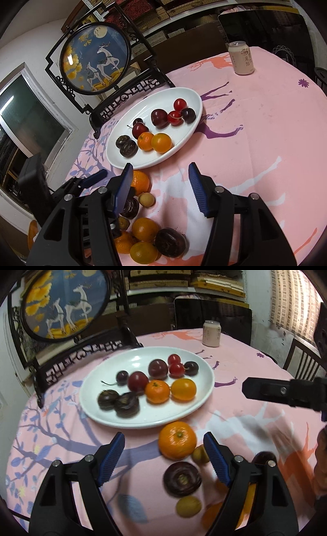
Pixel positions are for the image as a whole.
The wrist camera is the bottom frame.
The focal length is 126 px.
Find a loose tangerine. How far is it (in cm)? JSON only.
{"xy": [177, 443], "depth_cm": 12.6}
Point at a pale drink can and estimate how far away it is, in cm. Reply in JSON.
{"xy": [212, 333], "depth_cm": 35.6}
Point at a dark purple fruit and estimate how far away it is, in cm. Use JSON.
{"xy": [181, 479], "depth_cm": 10.9}
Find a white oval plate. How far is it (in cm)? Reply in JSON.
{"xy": [98, 411], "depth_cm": 18.5}
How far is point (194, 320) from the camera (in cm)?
94.5
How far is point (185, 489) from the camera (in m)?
0.101
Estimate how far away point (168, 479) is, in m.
0.108
